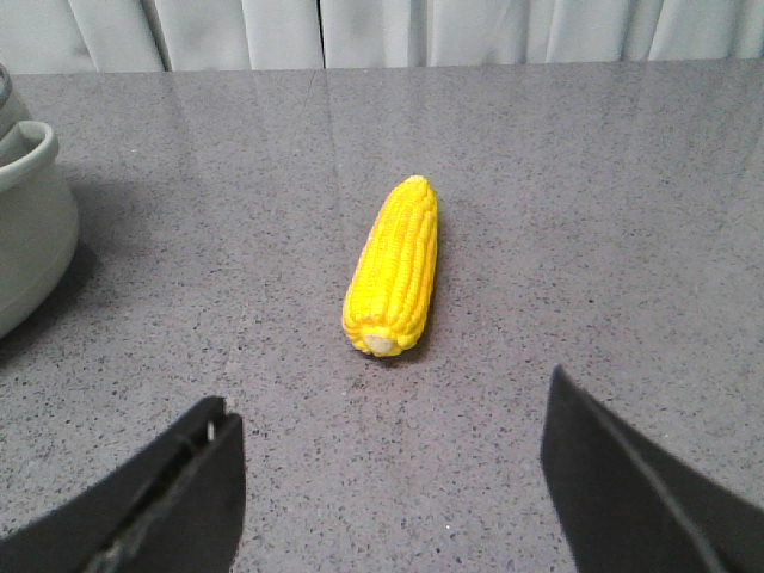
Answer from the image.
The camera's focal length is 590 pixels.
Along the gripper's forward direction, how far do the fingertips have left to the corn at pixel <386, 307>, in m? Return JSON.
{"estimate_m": 0.213}
